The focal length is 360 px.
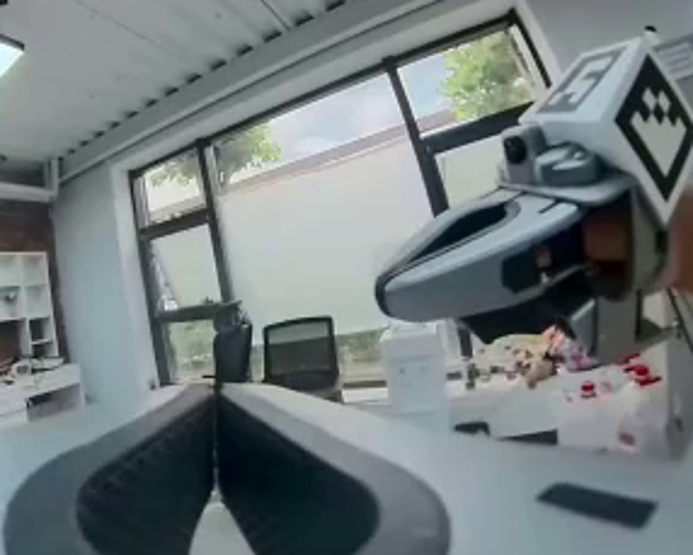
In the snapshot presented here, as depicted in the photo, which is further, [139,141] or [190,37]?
[139,141]

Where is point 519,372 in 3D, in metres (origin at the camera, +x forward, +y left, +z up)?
(2.314, -1.056, -0.578)

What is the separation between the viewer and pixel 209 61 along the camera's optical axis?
2.25 metres

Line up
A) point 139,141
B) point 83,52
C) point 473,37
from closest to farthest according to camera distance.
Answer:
point 83,52, point 473,37, point 139,141

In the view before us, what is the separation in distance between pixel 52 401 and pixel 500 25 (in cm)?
510.7

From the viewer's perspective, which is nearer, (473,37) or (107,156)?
(473,37)

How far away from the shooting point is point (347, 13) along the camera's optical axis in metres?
2.08

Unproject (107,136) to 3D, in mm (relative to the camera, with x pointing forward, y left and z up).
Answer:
(2691, 2145, 1275)

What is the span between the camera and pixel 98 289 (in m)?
3.03

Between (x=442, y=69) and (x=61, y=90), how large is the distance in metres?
2.80

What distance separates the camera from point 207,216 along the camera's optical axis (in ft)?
9.75

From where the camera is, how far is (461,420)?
2.28 metres

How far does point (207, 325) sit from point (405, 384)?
189.0 cm

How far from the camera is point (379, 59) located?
2.42 meters

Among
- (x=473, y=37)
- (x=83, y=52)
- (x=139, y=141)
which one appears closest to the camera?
(x=83, y=52)

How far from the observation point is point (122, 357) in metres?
3.03

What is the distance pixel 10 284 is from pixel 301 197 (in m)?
2.82

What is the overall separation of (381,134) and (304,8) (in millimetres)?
1044

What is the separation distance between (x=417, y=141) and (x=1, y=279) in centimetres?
370.9

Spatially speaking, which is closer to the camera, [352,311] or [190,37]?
[190,37]

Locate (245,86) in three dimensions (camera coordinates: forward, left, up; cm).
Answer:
(241.1, 68.0, 142.2)

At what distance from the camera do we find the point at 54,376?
2.56 meters

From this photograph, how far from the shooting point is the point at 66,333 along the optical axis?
316.6 cm
